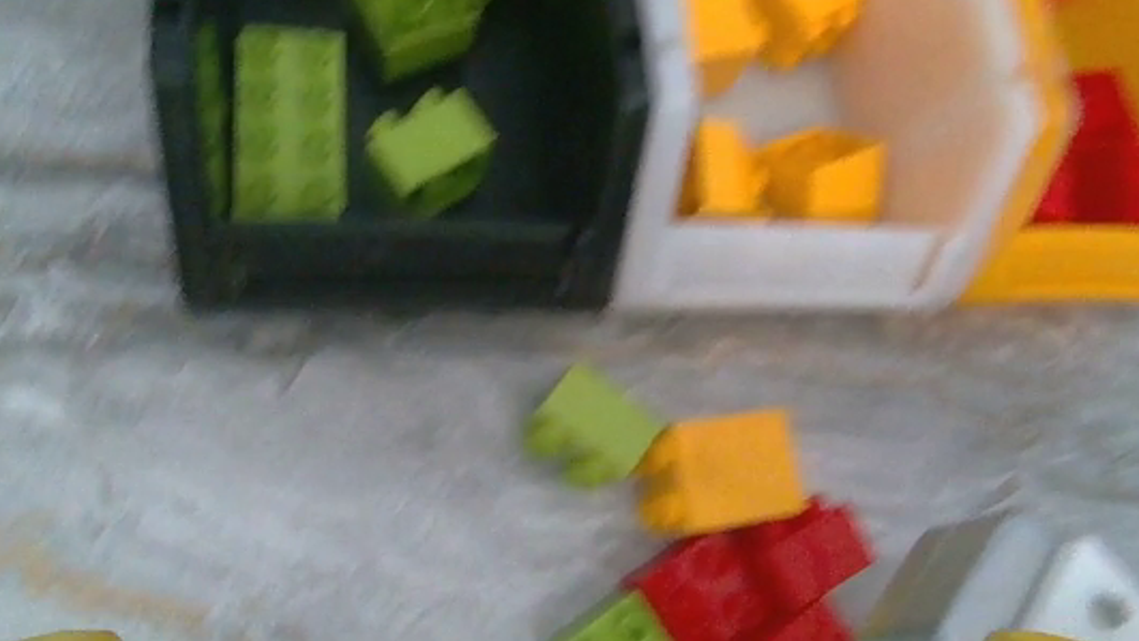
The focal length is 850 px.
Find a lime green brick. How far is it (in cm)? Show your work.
Pixel: (430, 153)
Opposite edges: (383, 179), (487, 120)
Apparent size = √((487 − 383)² + (179 − 120)²) = 120 px
Actual size ≈ 3.6 cm
Distance from the camera = focal length × actual size / apparent size = 850 × 3.6 / 120 = 25.5 cm
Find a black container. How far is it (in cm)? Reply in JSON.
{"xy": [554, 63], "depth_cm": 27.2}
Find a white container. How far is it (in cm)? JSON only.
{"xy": [925, 78], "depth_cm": 27.7}
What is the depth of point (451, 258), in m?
0.233
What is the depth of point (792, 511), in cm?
24.7
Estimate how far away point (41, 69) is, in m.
0.258
